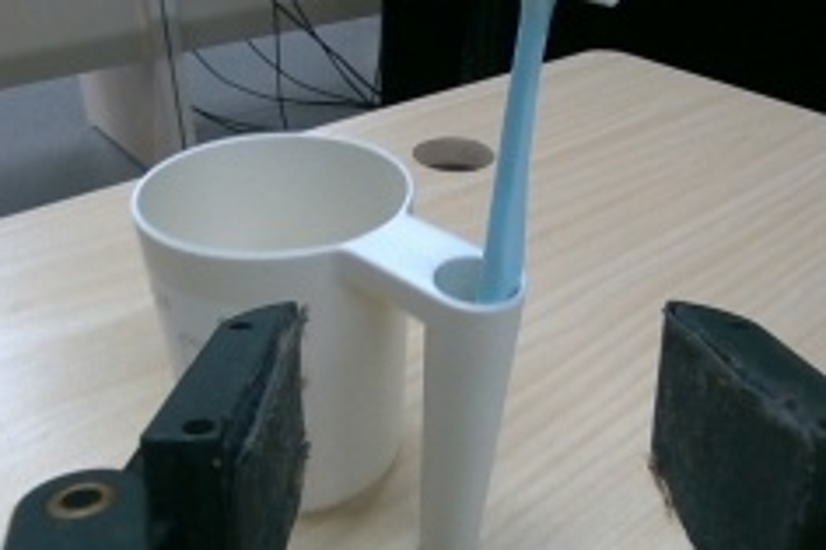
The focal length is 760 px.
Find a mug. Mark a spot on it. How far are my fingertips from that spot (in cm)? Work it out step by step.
Where the fingertips would meet: pixel (489, 348), depth ≈ 11.2 cm
Mug: pixel (274, 218), depth ≈ 24.1 cm
Ahead = object depth - fingertip depth = 24.1 - 11.2 = 12.9 cm
Right of the fingertips ≈ -5.6 cm
Down from the fingertips ≈ -3.3 cm
Straight-line distance = √(ahead² + right² + down²) = √(12.9² + (-5.6)² + (-3.3)²) = 14.4 cm
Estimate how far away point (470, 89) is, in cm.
54.4
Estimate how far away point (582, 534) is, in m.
0.230
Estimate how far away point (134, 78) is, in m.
1.624
